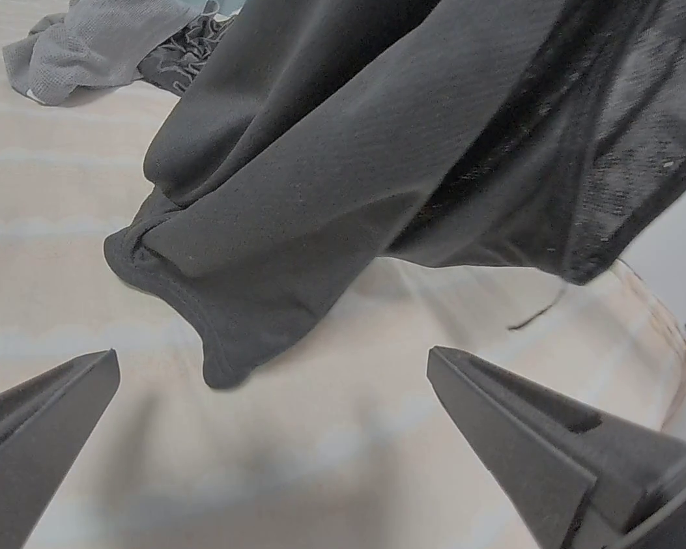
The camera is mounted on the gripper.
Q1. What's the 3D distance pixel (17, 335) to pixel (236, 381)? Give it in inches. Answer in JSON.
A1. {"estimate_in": 4}

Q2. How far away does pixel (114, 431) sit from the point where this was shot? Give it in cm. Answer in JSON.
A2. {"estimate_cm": 12}

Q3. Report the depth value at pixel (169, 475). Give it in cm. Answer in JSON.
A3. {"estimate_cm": 12}

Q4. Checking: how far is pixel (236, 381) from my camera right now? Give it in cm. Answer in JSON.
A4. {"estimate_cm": 16}

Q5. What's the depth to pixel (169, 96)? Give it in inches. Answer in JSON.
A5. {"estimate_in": 13}

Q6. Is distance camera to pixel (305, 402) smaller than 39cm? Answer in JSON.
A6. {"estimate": true}

